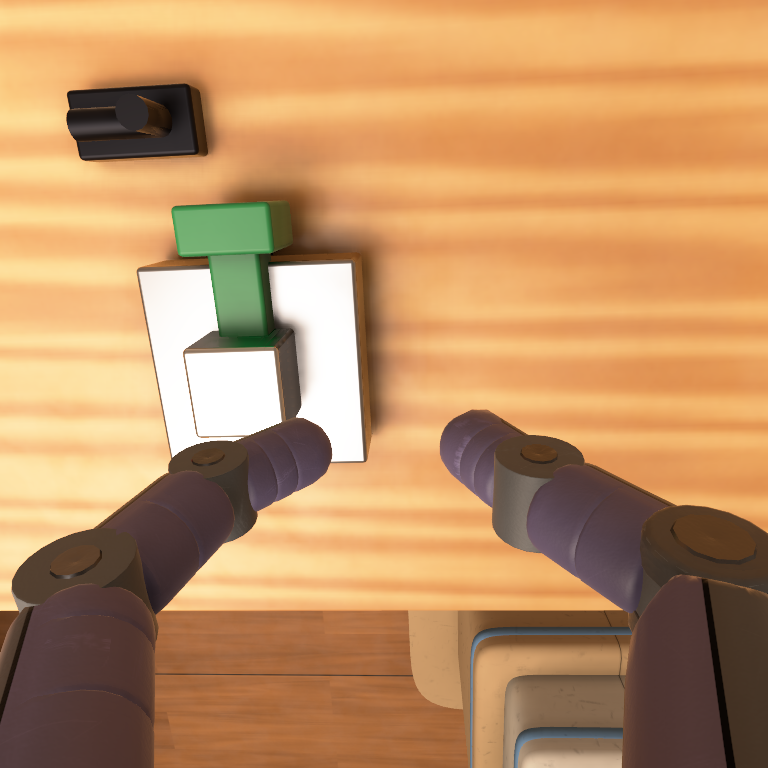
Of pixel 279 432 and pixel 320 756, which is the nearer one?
pixel 279 432

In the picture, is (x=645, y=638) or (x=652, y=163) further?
(x=652, y=163)

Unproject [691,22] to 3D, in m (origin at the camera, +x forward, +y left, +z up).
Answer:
(0.213, -0.117, 0.138)

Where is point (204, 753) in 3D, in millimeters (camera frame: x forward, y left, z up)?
(1399, 450, -925)

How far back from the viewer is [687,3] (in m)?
0.211

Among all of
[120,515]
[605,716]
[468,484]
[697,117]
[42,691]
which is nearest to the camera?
[42,691]

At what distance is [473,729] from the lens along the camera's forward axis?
698 mm

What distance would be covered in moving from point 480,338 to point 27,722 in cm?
22.0

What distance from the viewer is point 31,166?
242mm

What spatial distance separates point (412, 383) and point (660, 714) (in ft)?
0.682

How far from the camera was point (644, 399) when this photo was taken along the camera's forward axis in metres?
0.262

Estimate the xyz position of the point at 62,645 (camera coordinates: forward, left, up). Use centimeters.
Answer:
(7.0, 4.1, -3.3)

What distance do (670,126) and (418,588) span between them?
0.248 meters

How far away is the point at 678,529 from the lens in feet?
0.279

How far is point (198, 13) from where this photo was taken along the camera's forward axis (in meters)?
0.220

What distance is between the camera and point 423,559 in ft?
0.973

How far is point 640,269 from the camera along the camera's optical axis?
0.243 metres

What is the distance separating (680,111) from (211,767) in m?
1.700

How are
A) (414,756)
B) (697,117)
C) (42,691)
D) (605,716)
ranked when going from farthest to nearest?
(414,756) → (605,716) → (697,117) → (42,691)

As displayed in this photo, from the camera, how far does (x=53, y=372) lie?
0.895 ft

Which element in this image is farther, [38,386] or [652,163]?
[38,386]

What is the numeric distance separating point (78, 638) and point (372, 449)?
20.8 cm

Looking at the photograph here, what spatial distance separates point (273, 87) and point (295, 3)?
0.031m
